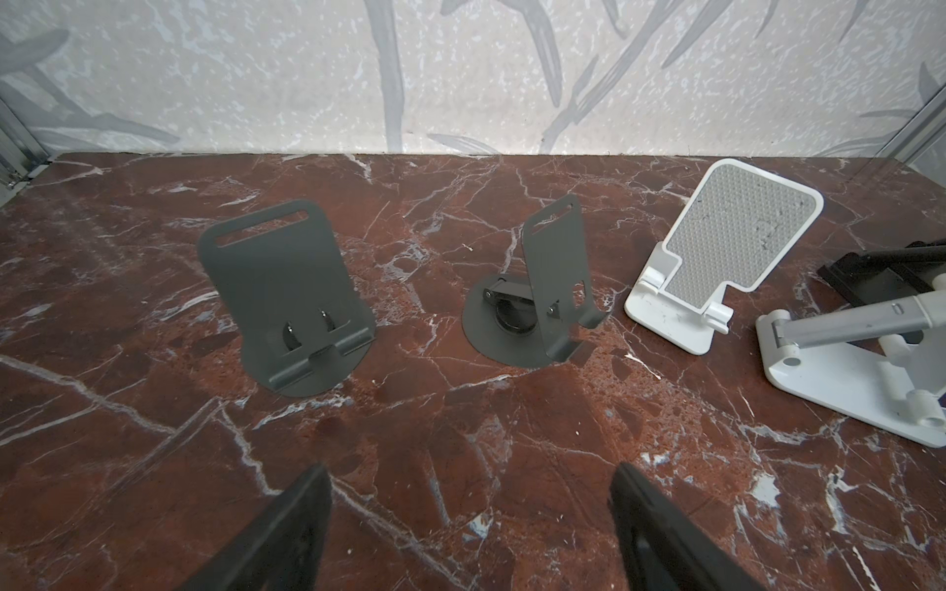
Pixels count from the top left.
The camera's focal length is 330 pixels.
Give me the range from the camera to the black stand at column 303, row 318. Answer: around 18.2 cm
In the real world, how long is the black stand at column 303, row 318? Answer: around 11.0 cm
